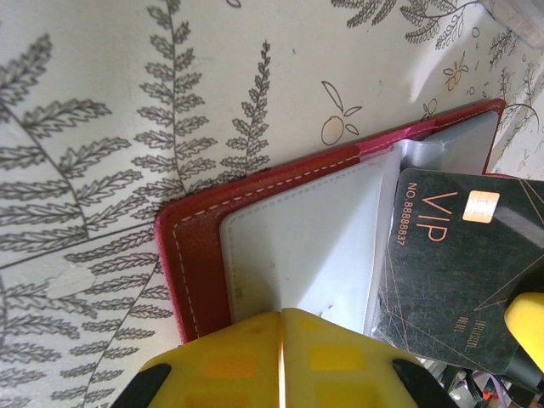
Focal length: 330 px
What's the hand-relative offset to the small red folding card holder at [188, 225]? -> 1.9cm left, then 3.9cm up, then 1.1cm back.
